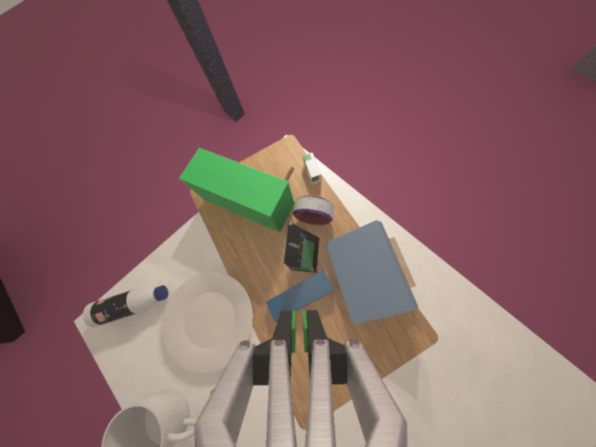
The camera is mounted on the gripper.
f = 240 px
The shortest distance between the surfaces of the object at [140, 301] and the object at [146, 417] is 15 cm.
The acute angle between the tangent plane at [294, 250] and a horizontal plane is 62°.
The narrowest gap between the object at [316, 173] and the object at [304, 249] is 13 cm.
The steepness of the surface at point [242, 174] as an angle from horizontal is 0°.
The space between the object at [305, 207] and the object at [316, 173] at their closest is 6 cm.
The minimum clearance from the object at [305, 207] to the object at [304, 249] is 3 cm.
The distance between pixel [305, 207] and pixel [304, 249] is 8 cm.
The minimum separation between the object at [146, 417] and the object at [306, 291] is 20 cm.
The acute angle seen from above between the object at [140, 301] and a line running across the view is 17°.
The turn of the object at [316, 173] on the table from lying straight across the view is 72°.
